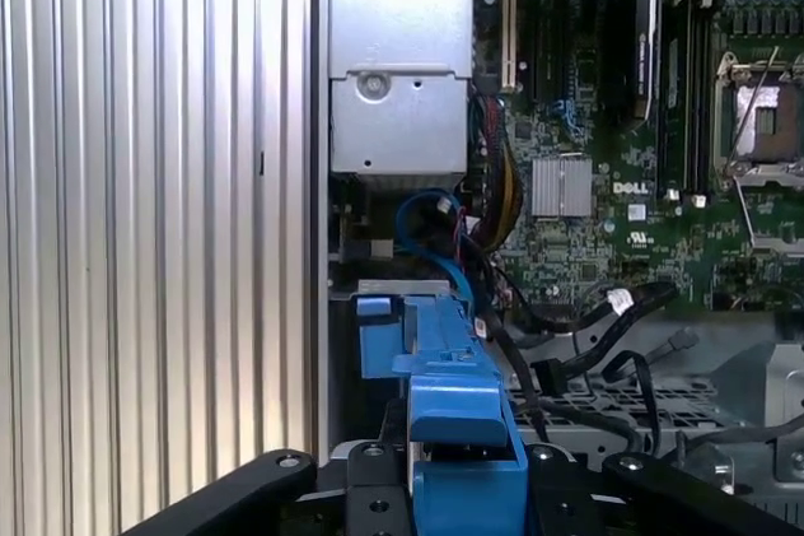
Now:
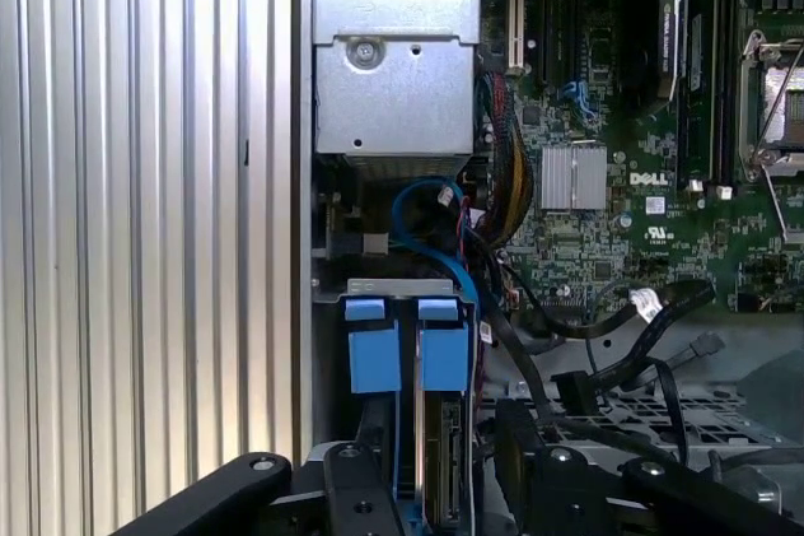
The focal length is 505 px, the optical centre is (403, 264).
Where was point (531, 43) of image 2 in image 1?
[522, 65]
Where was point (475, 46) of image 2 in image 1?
[468, 79]
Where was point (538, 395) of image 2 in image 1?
[527, 385]
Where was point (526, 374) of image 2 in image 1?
[515, 366]
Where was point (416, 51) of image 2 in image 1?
[418, 84]
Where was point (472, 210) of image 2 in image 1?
[468, 218]
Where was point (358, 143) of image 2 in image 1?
[367, 163]
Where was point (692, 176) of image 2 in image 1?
[669, 186]
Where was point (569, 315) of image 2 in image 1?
[557, 312]
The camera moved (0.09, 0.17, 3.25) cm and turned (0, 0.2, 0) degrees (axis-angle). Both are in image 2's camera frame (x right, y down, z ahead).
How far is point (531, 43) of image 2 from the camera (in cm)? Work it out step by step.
Match in image 1: (522, 65)
Lens distortion: small
With the camera's turn undone = (522, 65) rotated by (0, -0.2, 0) degrees = (520, 65)
Disparity in y = 65 - 43 = 22 px
Pixels from centre = 65 - 264 = -199 px
Depth = (focal length * move down - pixels from centre * move ahead) / disparity = (505 * 0.17 - (-199) * 3.25) / 22 = (85.85 - (-646.75)) / 22 = 732.6 / 22 = 33.3 cm
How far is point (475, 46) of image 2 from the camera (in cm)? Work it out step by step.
Match in image 1: (468, 79)
Lens distortion: small
With the camera's turn undone = (468, 79) rotated by (0, -0.2, 0) degrees = (466, 79)
Disparity in y = 79 - 46 = 33 px
Pixels from centre = 79 - 264 = -185 px
Depth = (focal length * move down - pixels from centre * move ahead) / disparity = (505 * 0.17 - (-185) * 3.25) / 33 = (85.85 - (-601.25)) / 33 = 687.1 / 33 = 20.8 cm
